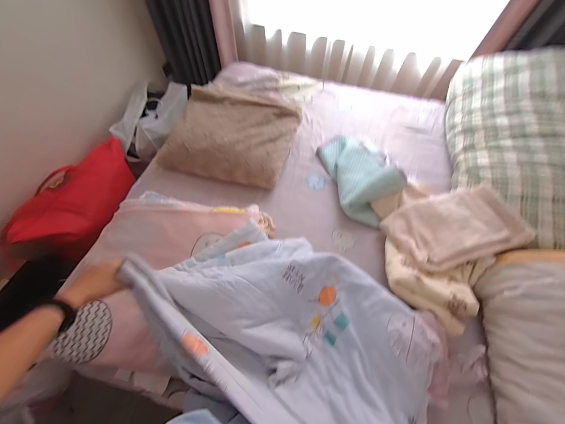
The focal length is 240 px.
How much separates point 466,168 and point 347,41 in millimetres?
1221

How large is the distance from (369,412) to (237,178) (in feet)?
3.034

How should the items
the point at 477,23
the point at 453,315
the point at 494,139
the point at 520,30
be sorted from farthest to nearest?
the point at 477,23 > the point at 520,30 > the point at 494,139 > the point at 453,315

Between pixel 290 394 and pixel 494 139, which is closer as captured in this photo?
pixel 290 394

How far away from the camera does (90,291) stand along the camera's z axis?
1.504 ft

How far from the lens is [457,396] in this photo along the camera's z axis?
779 millimetres

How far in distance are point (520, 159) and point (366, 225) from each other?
65.1cm

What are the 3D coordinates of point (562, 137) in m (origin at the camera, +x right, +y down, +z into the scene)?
(1.079, -0.286, 0.923)

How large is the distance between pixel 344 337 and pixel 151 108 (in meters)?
1.873

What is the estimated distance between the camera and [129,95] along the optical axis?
1.583 meters

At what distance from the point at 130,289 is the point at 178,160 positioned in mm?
788

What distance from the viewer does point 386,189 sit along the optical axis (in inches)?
40.76

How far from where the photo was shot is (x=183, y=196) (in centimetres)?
119.6

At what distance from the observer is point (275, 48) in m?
1.858

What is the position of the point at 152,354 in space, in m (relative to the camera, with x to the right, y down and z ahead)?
(-0.347, 0.382, 0.641)

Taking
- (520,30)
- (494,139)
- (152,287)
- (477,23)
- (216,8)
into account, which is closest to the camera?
(152,287)

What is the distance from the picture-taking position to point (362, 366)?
0.668 meters

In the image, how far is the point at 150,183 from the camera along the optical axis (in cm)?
120.6

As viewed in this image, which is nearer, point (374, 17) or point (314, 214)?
point (314, 214)

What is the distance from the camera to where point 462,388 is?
2.563 feet

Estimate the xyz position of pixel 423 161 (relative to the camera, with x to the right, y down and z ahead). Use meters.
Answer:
(0.751, -0.271, 1.276)

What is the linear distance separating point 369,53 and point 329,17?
35.7 cm

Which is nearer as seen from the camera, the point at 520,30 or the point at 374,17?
the point at 520,30
